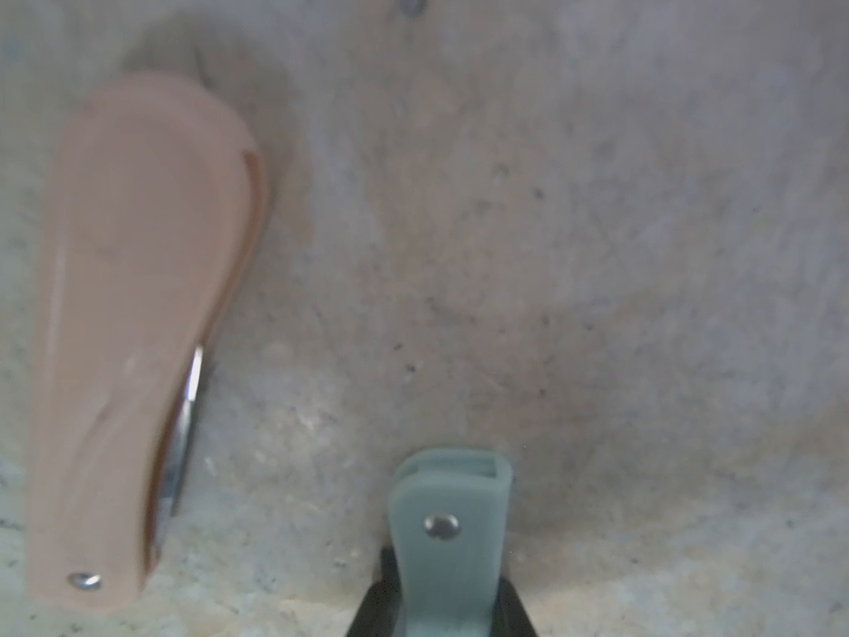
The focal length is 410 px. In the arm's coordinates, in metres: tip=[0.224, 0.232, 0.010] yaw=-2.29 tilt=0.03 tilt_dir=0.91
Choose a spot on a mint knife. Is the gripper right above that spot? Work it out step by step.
Mint knife: at (452, 507)
Spot straight below the gripper: (446, 586)
Offset right in the picture ≈ 0.001 m
Offset up in the picture ≈ 0.029 m
Picture right, in the arm's axes = (cos(yaw), sin(yaw)) = (cos(-2.29), sin(-2.29)) = (-0.659, -0.752)
Picture up, in the arm's axes = (-sin(yaw), cos(yaw)) = (0.752, -0.659)
Move = offset right · picture right + offset up · picture up = 0.001 · (-0.659, -0.752) + 0.029 · (0.752, -0.659) = (0.021, -0.020) m
New position = tip + move = (0.224, 0.232) + (0.021, -0.020) = (0.245, 0.212) m
Length of the move = √(0.021² + (-0.020)²) = 0.029 m
Lined up (within 0.02 m)? 0.029 ≥ 0.02, so no
